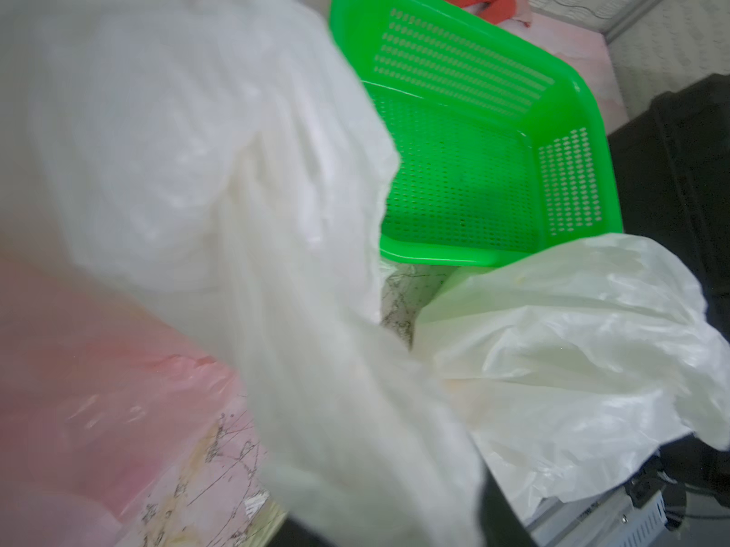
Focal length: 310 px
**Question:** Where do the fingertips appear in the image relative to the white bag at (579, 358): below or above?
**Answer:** below

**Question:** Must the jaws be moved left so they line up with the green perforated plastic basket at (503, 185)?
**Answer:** no

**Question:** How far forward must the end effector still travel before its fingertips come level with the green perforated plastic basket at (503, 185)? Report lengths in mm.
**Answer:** 390 millimetres

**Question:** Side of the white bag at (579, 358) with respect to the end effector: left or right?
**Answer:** right

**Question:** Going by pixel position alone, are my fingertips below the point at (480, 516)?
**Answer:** no

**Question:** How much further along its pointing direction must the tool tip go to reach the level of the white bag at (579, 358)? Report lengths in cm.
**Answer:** 8.7 centimetres

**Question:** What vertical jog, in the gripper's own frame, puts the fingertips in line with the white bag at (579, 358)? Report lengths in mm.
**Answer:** down by 49 millimetres

